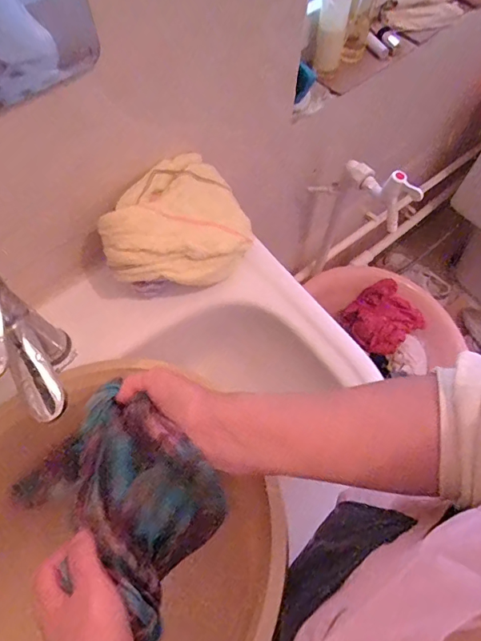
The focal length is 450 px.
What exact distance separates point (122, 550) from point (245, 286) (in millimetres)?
334

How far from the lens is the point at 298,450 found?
32.7 centimetres

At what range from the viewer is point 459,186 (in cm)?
122.4

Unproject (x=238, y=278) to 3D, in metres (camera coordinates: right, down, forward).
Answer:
(-0.003, -0.054, 0.585)

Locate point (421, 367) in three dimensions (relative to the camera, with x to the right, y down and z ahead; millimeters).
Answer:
(408, 106, 1018)

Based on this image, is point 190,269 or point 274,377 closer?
point 190,269

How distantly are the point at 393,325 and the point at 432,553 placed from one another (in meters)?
0.857

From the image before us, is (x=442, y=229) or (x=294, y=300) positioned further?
(x=442, y=229)

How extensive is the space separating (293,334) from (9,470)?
14.69 inches

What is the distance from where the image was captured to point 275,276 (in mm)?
586

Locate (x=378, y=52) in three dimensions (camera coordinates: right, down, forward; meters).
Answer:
(0.218, -0.425, 0.696)

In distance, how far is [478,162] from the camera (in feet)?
3.620

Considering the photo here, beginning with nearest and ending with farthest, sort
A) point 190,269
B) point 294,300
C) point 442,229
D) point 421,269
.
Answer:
point 190,269 → point 294,300 → point 442,229 → point 421,269

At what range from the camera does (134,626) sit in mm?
316

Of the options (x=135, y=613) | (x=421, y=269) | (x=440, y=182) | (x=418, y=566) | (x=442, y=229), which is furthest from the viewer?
(x=421, y=269)

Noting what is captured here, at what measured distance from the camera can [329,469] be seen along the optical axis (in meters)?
0.325

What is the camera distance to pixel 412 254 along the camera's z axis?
147.4cm

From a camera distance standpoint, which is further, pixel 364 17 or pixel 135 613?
pixel 364 17

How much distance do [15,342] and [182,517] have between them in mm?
225

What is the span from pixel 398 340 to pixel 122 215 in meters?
0.754

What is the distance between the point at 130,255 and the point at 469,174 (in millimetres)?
1036

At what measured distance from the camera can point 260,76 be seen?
0.772m

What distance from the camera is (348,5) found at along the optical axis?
23.47 inches
